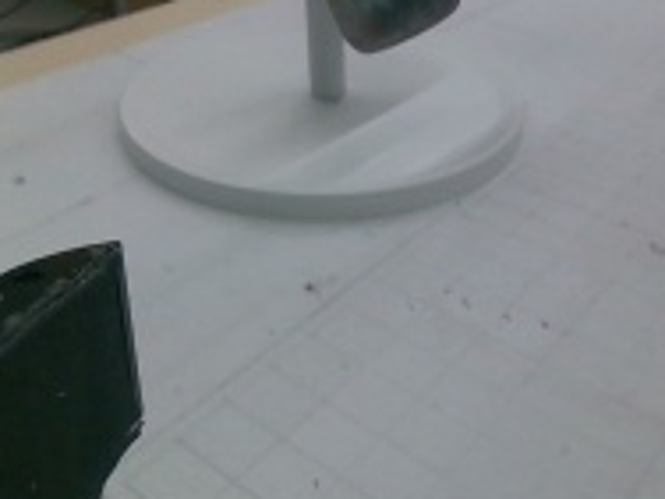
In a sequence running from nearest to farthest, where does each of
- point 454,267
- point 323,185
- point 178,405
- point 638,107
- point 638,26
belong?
1. point 178,405
2. point 454,267
3. point 323,185
4. point 638,107
5. point 638,26

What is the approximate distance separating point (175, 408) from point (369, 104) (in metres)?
0.207

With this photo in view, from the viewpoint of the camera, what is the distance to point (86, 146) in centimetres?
38.7

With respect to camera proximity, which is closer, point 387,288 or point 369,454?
point 369,454

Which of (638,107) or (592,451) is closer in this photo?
(592,451)

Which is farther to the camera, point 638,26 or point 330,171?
point 638,26

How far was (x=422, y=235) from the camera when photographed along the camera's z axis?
0.323 meters

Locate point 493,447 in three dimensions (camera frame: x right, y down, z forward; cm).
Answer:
(5.0, 6.1, 23.2)

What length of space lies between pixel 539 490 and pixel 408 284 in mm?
101

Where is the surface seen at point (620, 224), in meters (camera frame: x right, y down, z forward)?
(0.128, -0.011, 0.327)

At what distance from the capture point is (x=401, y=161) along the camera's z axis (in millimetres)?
349

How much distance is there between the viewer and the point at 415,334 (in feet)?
0.898

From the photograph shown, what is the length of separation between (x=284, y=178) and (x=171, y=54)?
0.153 metres

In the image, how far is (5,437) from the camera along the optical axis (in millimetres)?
67

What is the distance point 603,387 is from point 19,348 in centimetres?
21.8

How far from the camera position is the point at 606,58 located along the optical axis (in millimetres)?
480

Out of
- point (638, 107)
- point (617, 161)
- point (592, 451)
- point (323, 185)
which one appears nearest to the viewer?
point (592, 451)

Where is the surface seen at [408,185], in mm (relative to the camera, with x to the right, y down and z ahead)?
(34, -28, 333)

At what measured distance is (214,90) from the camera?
1.349 ft

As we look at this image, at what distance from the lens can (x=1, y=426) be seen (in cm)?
6.7

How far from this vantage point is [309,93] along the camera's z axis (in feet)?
1.335

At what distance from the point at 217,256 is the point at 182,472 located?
10.4cm

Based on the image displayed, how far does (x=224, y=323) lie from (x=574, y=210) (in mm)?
163
